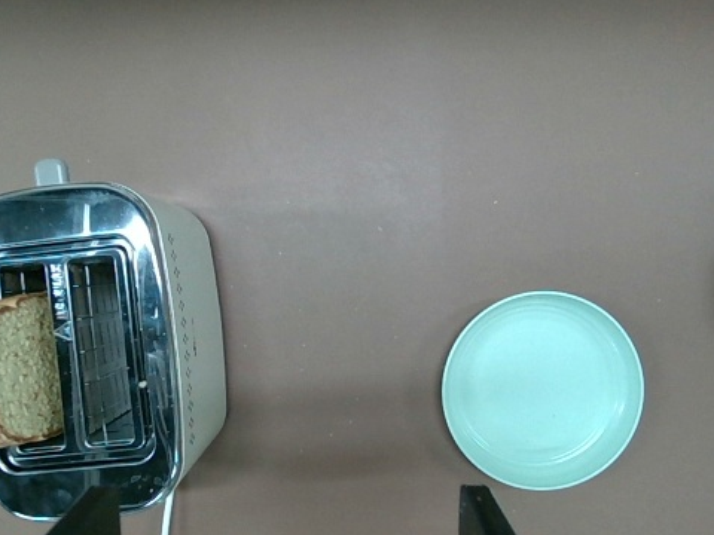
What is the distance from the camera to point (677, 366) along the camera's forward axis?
60.0 centimetres

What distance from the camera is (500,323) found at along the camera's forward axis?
58.9 cm

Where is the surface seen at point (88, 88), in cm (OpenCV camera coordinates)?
(-28.1, -18.7, 59.0)

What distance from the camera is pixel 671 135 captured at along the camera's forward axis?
601mm

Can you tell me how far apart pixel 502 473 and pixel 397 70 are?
422mm

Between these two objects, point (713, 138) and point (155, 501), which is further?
point (713, 138)

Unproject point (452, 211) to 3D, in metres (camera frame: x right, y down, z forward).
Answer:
(0.097, -0.057, 0.597)

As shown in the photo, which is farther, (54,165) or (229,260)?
(229,260)

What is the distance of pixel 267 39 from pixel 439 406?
0.418 meters

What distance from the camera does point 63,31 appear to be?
23.20 inches

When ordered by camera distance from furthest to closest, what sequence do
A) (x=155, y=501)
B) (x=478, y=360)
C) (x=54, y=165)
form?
(x=478, y=360) > (x=54, y=165) > (x=155, y=501)

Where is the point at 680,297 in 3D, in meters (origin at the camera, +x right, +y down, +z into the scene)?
(0.329, 0.032, 0.601)

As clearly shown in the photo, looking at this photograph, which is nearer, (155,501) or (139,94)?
(155,501)

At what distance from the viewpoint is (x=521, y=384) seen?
59.1 cm

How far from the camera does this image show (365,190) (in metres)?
0.595

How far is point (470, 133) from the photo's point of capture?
0.597 m

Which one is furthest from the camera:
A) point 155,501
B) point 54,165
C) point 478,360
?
point 478,360

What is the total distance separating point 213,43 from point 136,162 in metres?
0.147

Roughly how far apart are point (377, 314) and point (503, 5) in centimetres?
34.1

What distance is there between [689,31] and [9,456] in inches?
28.74

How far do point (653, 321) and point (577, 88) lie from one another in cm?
25.1

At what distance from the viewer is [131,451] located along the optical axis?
1.346ft

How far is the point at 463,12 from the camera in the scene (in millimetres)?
598
